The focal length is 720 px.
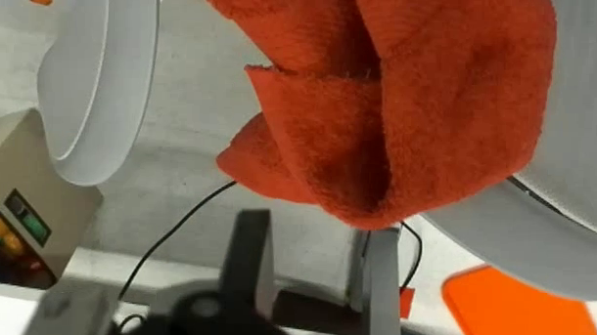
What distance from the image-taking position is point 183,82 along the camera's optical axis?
4.879 ft

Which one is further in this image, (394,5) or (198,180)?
(198,180)

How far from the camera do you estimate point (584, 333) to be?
1636 mm

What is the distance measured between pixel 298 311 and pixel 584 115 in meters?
1.27

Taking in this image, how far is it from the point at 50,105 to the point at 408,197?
40.3 centimetres

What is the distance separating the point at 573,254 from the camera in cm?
41.3

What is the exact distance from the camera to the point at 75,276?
1813mm

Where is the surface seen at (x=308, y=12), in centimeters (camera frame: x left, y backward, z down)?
(-0.5, -33.4, -7.3)

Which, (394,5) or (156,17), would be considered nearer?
(394,5)

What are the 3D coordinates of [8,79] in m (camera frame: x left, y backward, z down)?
(0.601, -1.532, -0.184)

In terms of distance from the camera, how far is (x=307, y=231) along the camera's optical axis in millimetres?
1610

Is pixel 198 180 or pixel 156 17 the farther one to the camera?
pixel 198 180

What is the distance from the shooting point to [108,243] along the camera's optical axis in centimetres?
175.1

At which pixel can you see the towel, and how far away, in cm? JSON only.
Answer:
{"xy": [451, 43], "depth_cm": 32.5}

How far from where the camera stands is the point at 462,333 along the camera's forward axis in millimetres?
1702

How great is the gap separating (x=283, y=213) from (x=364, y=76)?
4.124ft

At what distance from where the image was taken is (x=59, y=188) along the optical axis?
60.79 inches

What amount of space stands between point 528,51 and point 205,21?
1128mm
